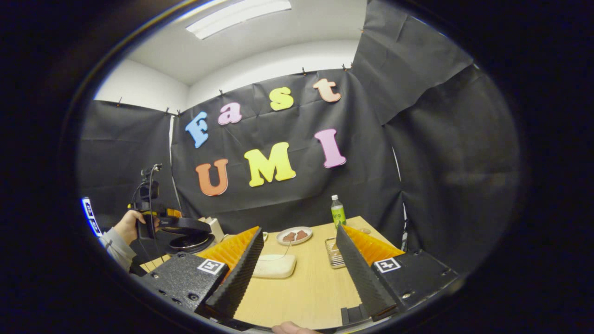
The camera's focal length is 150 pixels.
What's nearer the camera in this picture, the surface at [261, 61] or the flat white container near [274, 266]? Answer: The flat white container near [274, 266], by the look of it.
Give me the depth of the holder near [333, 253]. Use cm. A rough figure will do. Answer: I'd say 39 centimeters.
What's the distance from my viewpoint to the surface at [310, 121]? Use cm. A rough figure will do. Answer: That's 108 centimeters.
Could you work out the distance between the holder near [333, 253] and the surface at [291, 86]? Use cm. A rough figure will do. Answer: Somewhere around 139 centimeters.
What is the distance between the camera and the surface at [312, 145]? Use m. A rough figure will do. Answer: 1.07 meters from the camera.
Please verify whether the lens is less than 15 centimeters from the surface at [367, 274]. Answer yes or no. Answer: yes
